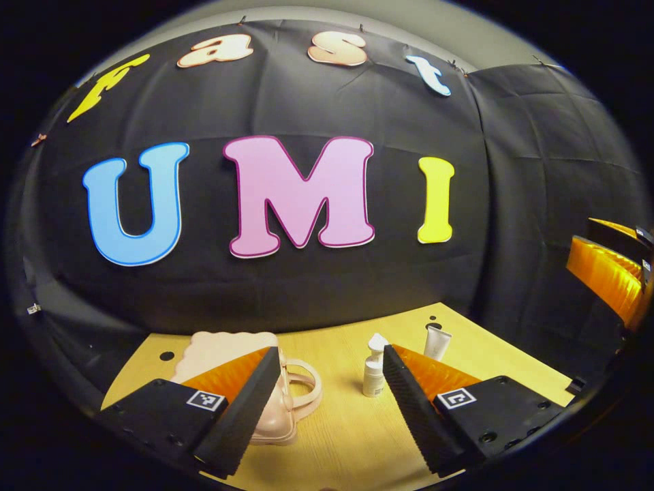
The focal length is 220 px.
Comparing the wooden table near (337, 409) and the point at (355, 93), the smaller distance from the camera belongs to the wooden table near (337, 409).
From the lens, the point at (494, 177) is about 67.9 centimeters away.
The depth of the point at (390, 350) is 12.3 centimeters.
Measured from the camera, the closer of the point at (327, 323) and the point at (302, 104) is the point at (302, 104).
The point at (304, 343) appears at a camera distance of 56.3 centimeters.
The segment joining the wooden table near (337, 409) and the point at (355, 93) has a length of 89.8 centimeters.
